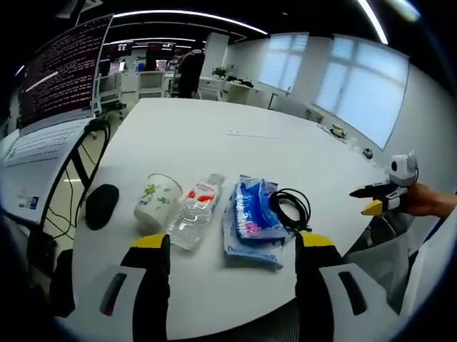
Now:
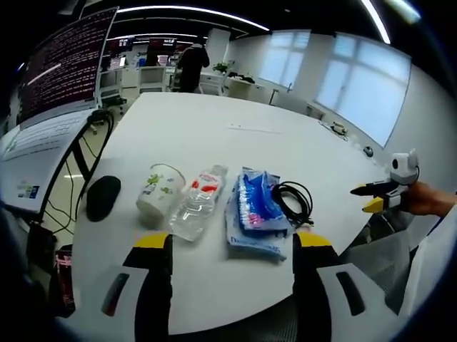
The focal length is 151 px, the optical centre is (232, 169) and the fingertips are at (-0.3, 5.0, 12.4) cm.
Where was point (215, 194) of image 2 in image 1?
[211, 203]
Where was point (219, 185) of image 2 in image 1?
[216, 194]
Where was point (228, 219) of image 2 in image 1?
[225, 228]
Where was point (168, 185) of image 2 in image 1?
[165, 195]
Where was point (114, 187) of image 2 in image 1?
[112, 196]
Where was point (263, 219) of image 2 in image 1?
[260, 228]
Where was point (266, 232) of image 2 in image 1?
[263, 241]
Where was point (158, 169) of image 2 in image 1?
[154, 179]
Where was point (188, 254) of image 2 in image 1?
[186, 262]
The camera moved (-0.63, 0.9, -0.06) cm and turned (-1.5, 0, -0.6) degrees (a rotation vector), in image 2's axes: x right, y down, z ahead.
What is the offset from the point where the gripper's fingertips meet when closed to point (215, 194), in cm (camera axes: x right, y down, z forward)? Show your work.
In image 1: (211, 203)
Lens distortion: small
Corrected for the turn = (211, 203) rotated by (1.5, 0, 0.6) degrees = (211, 199)
Disparity in y = 199 - 194 = 5 px, too small to triangulate
Depth ≈ 24.4 cm
Right of the camera ≈ -2.9 cm
Down from the camera ≈ 4.0 cm
From the fingertips = (right, down, depth) - fingertips = (-2.9, 4.0, 24.4) - (-0.3, 5.0, 12.4) = (-2.6, -1.0, 12.0) cm
Between the fingers? no
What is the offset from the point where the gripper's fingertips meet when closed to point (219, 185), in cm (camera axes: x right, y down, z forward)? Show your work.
In image 1: (216, 194)
Lens distortion: small
Corrected for the turn = (216, 194) rotated by (1.5, 0, 0.6) degrees = (216, 190)
Disparity in y = 190 - 185 = 5 px, too small to triangulate
Depth ≈ 26.1 cm
Right of the camera = (x - centre x) · depth / focal length = (219 - 232) · 26.1 / 151 = -2.2 cm
Down from the camera = (y - centre y) · depth / focal length = (185 - 169) · 26.1 / 151 = 2.8 cm
From the fingertips = (right, down, depth) - fingertips = (-2.2, 2.8, 26.1) - (-0.3, 5.0, 12.4) = (-1.9, -2.2, 13.7) cm
Between the fingers? no
